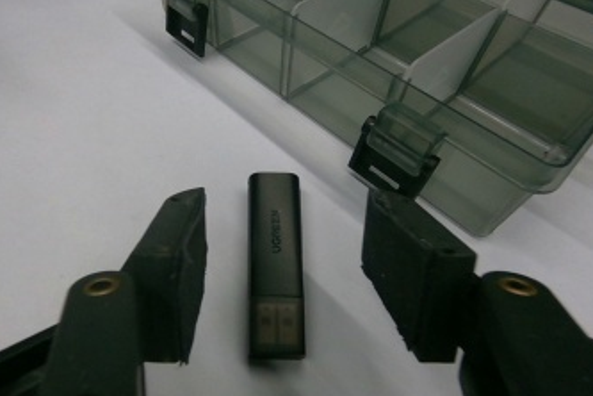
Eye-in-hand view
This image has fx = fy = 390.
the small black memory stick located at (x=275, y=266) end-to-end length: 60 mm
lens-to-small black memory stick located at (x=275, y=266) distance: 117 mm
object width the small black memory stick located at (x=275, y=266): 16 mm
